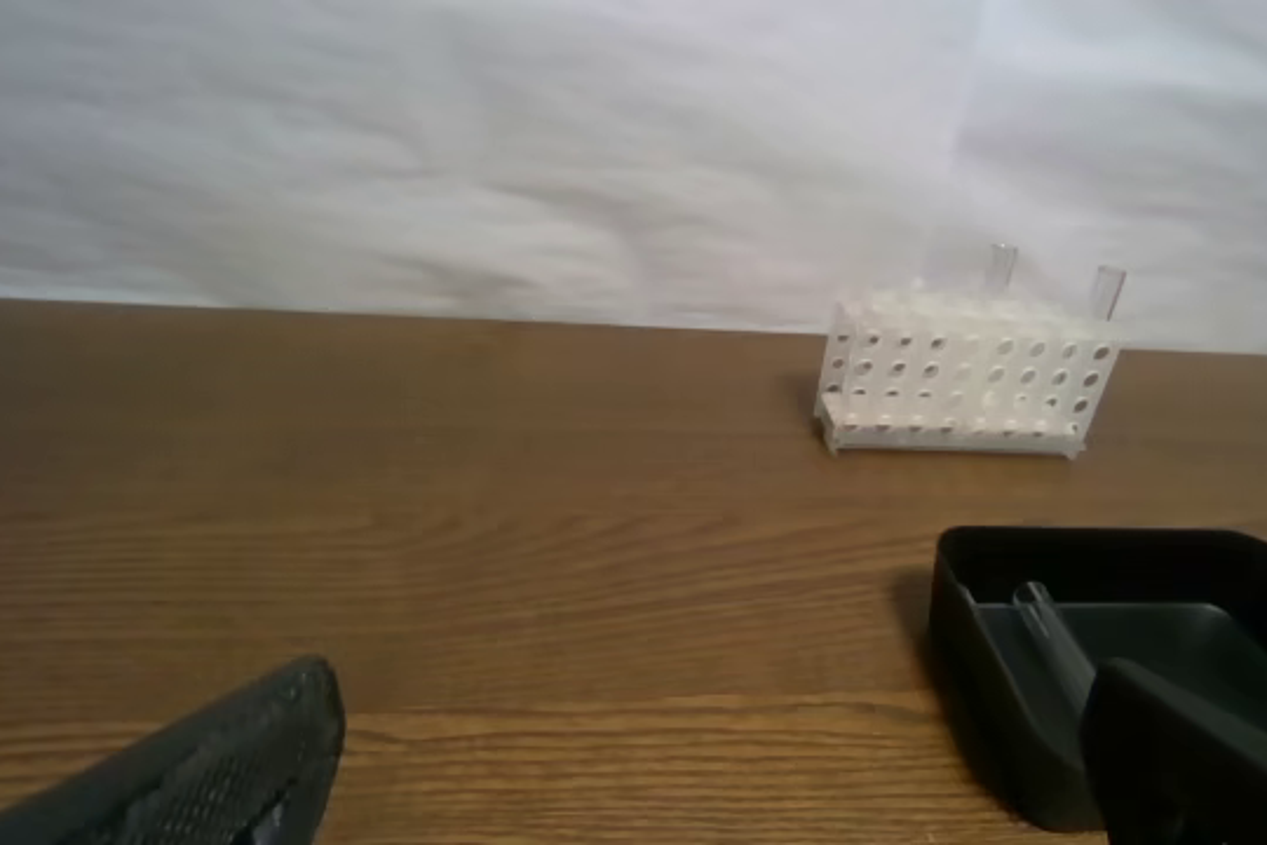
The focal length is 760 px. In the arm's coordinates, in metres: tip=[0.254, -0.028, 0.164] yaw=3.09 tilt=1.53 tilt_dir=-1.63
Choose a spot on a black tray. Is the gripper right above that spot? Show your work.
Black tray: at (1195, 602)
Going straight down, the gripper lands: below the image
Offset right in the image ≈ 0.265 m
Offset up in the image ≈ 0.237 m
Image right, in the arm's axes = (cos(yaw), sin(yaw)) = (cos(3.09), sin(3.09)) = (-0.999, 0.052)
Image up, in the arm's axes = (-sin(yaw), cos(yaw)) = (-0.052, -0.999)
Move = offset right · image right + offset up · image up = 0.265 · (-0.999, 0.052) + 0.237 · (-0.052, -0.999) = (-0.277, -0.223) m
New position = tip + move = (0.254, -0.028) + (-0.277, -0.223) = (-0.023, -0.251) m
Distance to move = √((-0.277)² + (-0.223)²) = 0.356 m
Lined up (within 0.02 m)? 0.356 ≥ 0.02, so no
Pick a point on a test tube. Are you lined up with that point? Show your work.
Test tube: at (1068, 665)
Going straight down, the gripper lands: below the image
Offset right in the image ≈ 0.177 m
Offset up in the image ≈ 0.184 m
Image right, in the arm's axes = (cos(yaw), sin(yaw)) = (cos(3.09), sin(3.09)) = (-0.999, 0.052)
Image up, in the arm's axes = (-sin(yaw), cos(yaw)) = (-0.052, -0.999)
Move = offset right · image right + offset up · image up = 0.177 · (-0.999, 0.052) + 0.184 · (-0.052, -0.999) = (-0.186, -0.175) m
New position = tip + move = (0.254, -0.028) + (-0.186, -0.175) = (0.068, -0.203) m
Distance to move = √((-0.186)² + (-0.175)²) = 0.255 m
Lined up (within 0.02 m)? 0.255 ≥ 0.02, so no
